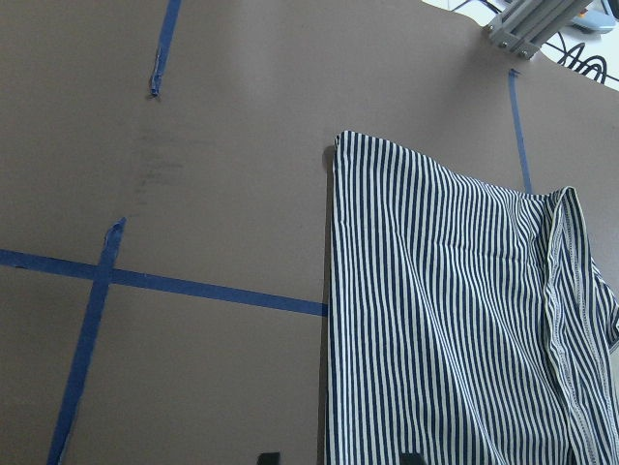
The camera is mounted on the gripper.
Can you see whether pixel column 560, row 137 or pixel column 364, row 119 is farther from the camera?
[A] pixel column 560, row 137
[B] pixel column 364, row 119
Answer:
A
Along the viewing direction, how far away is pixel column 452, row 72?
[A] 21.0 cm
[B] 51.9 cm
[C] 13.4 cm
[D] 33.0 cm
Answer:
B
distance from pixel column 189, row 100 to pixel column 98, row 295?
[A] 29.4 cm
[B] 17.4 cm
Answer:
B
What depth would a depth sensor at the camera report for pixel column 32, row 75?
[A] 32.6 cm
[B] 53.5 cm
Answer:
A
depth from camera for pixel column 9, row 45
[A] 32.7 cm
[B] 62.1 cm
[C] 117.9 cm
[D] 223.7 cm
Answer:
A
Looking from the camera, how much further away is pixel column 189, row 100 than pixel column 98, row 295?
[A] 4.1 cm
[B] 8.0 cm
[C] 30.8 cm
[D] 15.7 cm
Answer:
B
